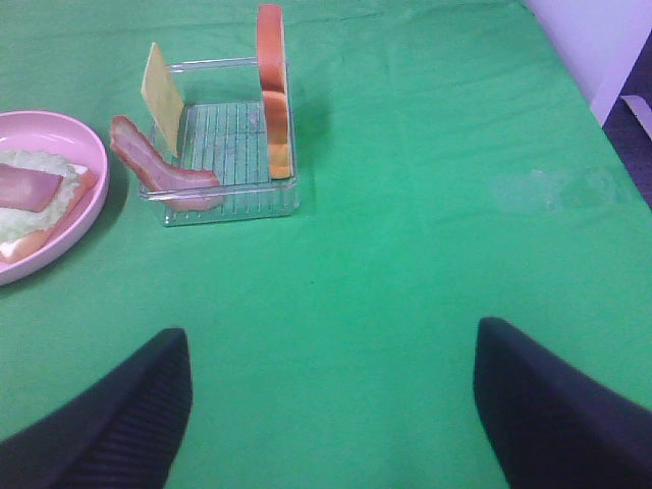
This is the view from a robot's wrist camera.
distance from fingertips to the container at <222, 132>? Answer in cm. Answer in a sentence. The Euclidean distance from the gripper fingertips to the container at <222, 132> is 44.8cm.
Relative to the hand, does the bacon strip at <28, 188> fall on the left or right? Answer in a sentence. Relative to my fingers, the bacon strip at <28, 188> is on my left.
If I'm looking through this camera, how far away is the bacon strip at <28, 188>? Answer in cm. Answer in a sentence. The distance from the camera to the bacon strip at <28, 188> is 44.8cm.
